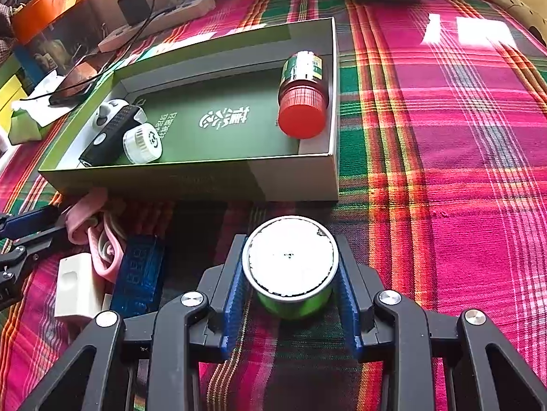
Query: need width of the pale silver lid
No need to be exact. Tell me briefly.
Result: 3cm or so.
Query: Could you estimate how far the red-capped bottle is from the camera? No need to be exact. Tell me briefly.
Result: Approximately 16cm.
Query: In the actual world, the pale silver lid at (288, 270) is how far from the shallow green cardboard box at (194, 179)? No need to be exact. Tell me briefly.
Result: Looks like 8cm.
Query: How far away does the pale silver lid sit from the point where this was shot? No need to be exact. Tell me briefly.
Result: 10cm, roughly.
